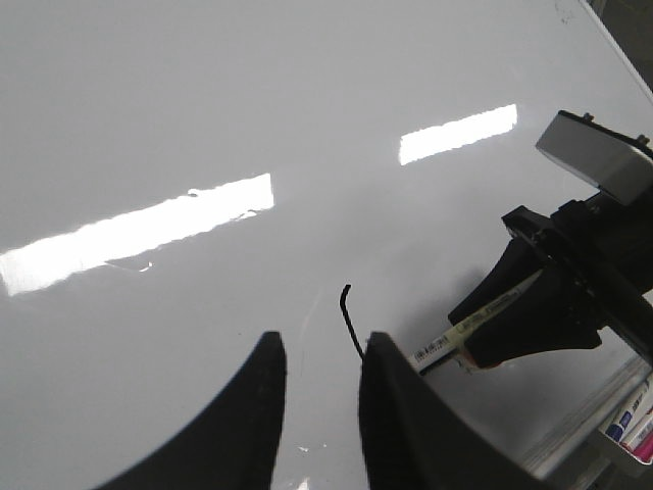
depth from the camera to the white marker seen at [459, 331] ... 31.6 centimetres
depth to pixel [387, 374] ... 9.9 centimetres
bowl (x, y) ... no bowl in view
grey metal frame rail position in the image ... [582, 430]
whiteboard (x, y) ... [205, 102]
